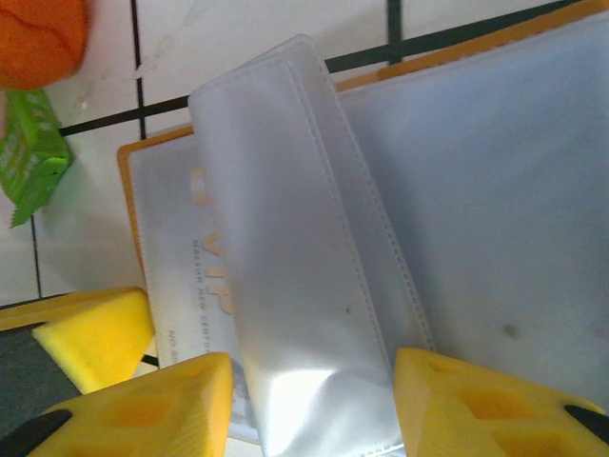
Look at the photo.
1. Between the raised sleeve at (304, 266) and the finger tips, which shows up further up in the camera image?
the raised sleeve at (304, 266)
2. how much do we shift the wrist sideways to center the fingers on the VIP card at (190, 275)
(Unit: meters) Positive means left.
0.038
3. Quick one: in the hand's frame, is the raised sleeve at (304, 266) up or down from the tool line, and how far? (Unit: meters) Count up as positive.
0.026
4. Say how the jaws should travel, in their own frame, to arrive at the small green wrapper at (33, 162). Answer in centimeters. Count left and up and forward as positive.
[11.9, 2.8, 8.8]
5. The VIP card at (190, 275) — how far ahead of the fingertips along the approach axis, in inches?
1.3
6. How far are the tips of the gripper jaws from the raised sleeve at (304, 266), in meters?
0.027
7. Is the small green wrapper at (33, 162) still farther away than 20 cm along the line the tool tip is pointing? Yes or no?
no
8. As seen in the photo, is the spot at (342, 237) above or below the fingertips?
above
